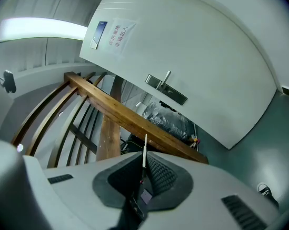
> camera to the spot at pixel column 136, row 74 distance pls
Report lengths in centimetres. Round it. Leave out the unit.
59
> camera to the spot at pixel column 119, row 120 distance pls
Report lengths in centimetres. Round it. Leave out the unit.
81
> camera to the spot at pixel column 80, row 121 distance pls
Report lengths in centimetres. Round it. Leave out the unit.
192
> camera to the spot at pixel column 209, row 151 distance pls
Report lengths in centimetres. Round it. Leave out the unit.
89
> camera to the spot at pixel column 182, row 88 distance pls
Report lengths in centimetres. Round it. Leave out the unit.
54
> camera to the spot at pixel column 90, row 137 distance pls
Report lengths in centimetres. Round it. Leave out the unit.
180
